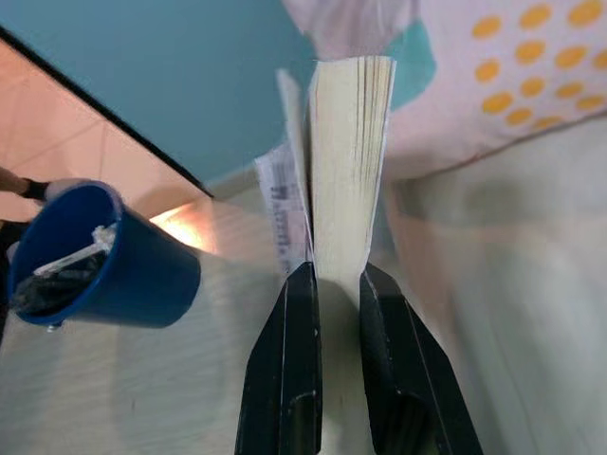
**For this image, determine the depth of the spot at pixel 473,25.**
approx. 29.2 centimeters

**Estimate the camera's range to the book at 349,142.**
approx. 9.9 centimeters

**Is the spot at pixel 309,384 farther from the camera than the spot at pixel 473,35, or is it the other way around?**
the spot at pixel 473,35

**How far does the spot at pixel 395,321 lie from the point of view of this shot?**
approx. 7.8 centimeters

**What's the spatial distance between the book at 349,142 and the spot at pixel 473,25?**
approx. 26.2 centimeters

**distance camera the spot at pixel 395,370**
approx. 6.9 centimeters

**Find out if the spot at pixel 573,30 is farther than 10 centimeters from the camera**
yes

